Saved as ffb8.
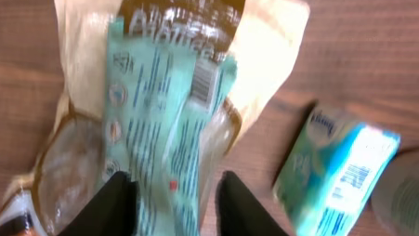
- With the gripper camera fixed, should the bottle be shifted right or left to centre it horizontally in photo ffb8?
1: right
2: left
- 2
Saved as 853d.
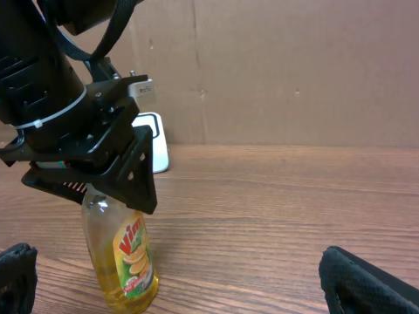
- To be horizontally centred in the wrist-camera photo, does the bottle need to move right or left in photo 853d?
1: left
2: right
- 2
